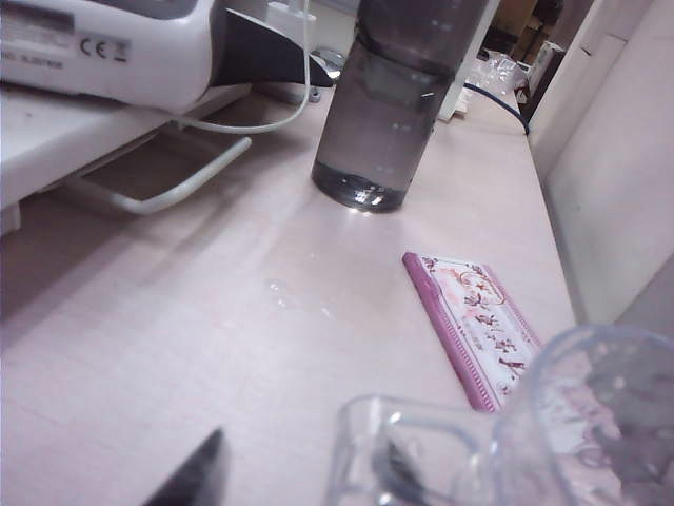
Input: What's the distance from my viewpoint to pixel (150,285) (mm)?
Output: about 212mm
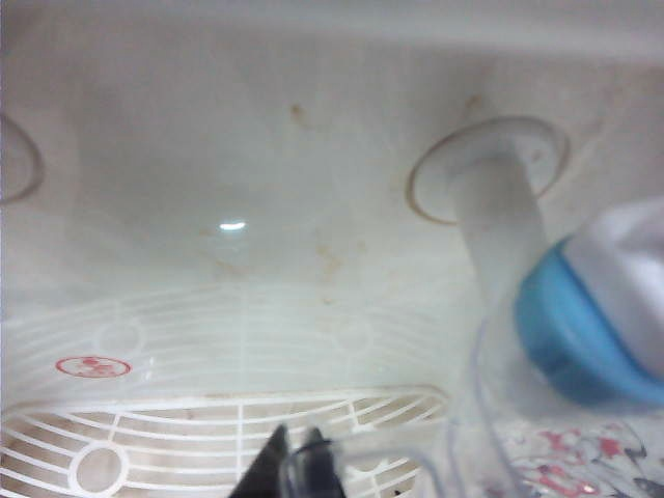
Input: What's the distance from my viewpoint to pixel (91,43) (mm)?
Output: about 67mm
